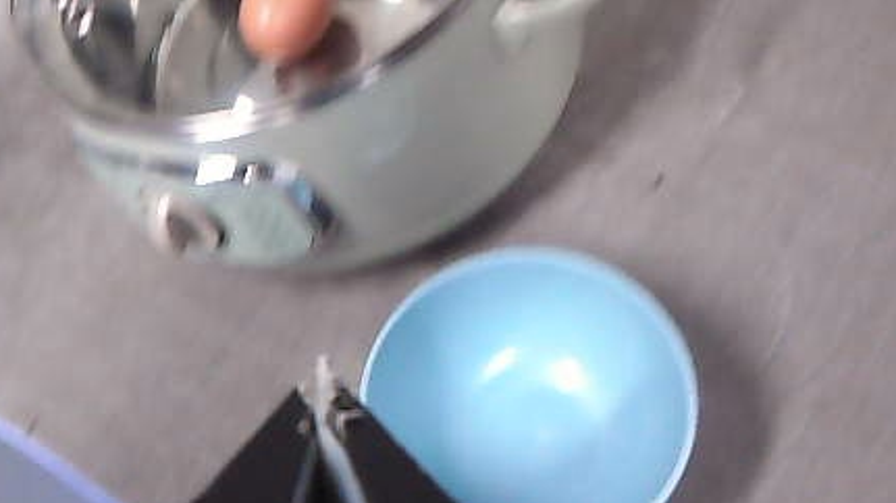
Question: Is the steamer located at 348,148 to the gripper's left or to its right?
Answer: Hmm, right.

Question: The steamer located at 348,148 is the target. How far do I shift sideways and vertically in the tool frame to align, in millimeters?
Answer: It's 10 mm right and 28 mm down.

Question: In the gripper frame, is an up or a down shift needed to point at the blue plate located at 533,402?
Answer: Go down.

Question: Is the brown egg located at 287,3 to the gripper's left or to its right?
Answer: Hmm, left.

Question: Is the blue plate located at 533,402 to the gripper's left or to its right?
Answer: Hmm, right.

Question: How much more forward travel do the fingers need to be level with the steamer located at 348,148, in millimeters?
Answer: Around 227 mm to go.

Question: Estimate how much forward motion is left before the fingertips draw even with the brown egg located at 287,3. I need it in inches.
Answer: About 13.0 in along the axis.

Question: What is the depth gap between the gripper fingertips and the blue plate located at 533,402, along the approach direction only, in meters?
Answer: 0.217 m more.

